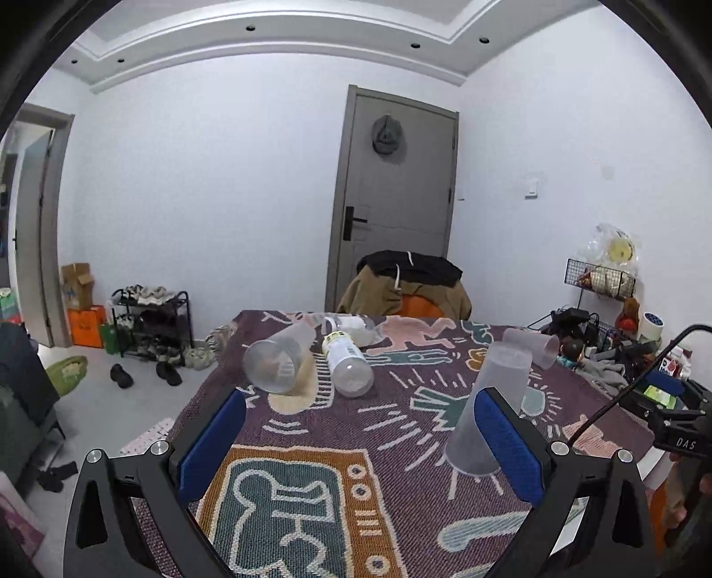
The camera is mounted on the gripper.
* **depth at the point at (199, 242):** 164.5 cm.
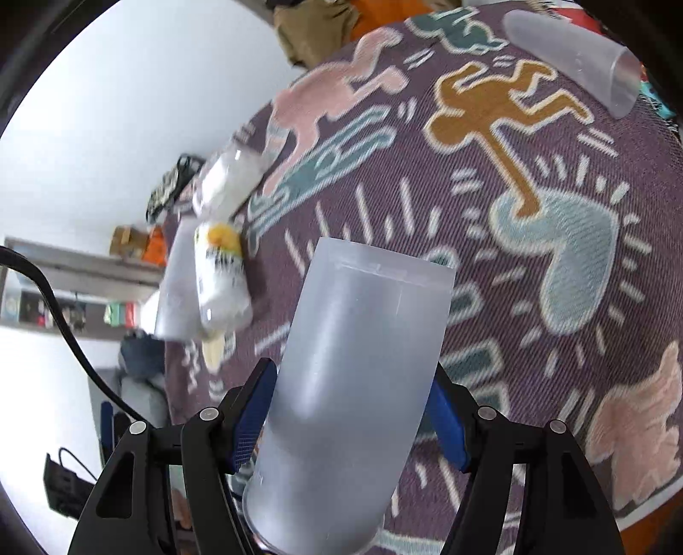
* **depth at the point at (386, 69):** 24.3 cm.
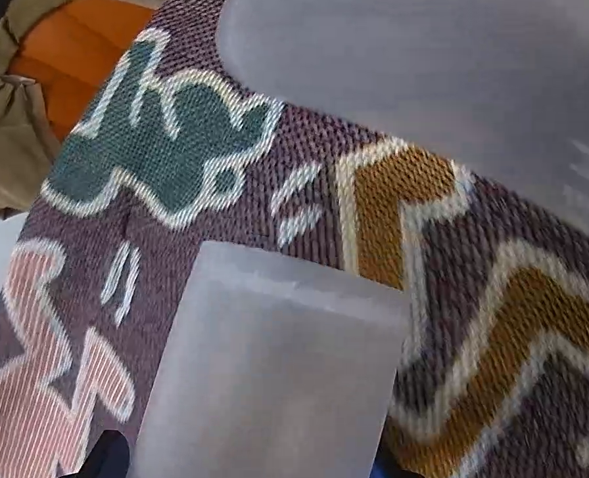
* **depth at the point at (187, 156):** 18.3 cm.
